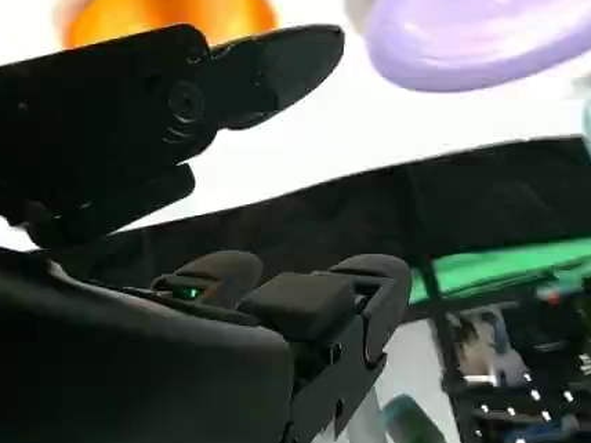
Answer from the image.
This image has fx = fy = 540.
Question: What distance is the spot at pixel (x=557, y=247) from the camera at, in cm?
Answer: about 89.8 centimetres

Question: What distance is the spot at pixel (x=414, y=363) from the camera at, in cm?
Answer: about 135.6 centimetres

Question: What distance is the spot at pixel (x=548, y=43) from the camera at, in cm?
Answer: about 35.4 centimetres

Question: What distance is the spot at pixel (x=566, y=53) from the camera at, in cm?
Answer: about 35.2 centimetres

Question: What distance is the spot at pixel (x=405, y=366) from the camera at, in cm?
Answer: about 135.9 centimetres

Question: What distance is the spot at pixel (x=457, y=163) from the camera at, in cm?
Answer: about 88.5 centimetres

